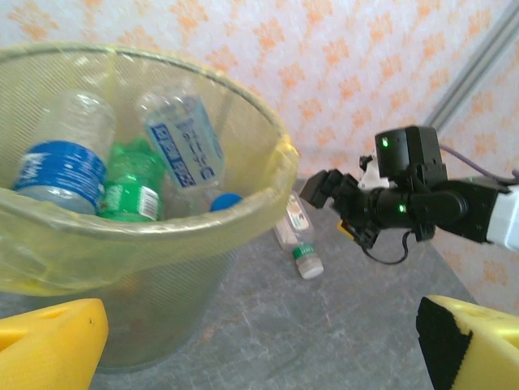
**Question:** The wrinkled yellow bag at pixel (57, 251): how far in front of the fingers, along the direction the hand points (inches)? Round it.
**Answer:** Roughly 3 inches

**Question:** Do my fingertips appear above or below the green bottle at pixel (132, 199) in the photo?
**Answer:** Below

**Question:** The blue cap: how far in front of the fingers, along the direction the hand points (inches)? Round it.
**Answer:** Roughly 6 inches

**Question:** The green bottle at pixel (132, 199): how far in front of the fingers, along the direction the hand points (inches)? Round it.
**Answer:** Roughly 7 inches

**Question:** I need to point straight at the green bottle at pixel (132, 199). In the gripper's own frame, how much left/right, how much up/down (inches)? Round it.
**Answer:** Left by 4 inches, down by 2 inches

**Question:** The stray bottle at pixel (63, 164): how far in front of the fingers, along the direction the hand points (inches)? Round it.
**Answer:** Roughly 6 inches

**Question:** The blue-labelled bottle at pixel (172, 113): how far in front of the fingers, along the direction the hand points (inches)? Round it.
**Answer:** Roughly 9 inches

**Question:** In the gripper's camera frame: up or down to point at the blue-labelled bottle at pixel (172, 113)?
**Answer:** Up

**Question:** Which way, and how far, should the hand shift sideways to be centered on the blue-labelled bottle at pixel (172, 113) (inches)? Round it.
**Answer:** Left by 3 inches

